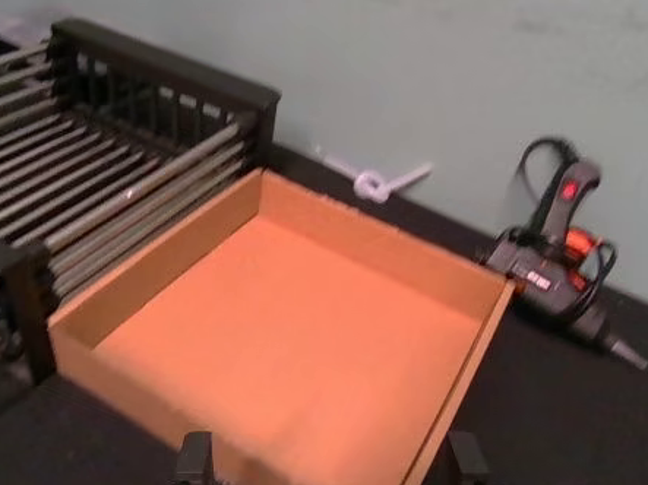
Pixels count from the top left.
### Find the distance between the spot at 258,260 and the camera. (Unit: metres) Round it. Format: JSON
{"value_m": 0.41}

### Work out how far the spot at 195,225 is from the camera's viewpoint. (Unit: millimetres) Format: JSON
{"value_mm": 377}

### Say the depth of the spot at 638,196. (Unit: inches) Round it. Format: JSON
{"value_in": 16}

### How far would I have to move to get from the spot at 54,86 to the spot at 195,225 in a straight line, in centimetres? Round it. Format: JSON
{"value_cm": 22}

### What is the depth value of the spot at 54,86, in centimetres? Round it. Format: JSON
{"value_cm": 49}

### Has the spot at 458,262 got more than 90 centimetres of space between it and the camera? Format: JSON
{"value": false}

